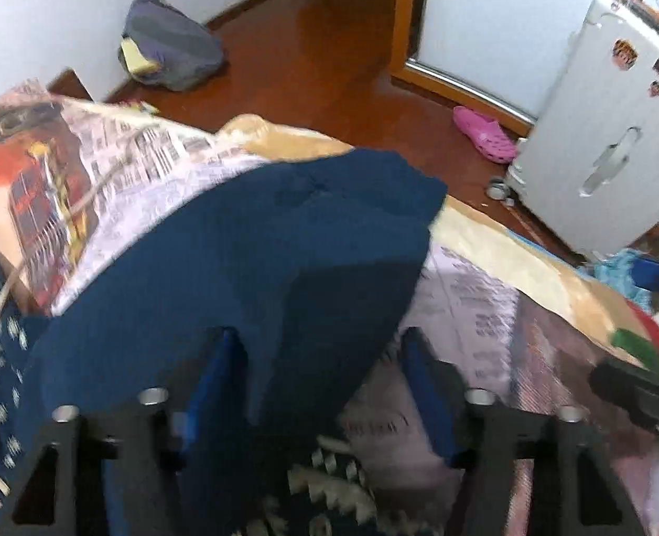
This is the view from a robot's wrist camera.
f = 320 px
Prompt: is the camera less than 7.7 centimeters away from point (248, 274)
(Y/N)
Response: N

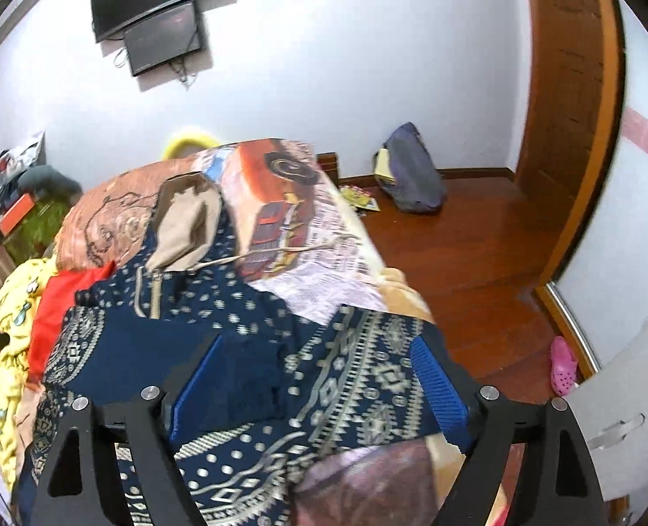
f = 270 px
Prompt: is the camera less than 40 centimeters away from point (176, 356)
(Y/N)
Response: Y

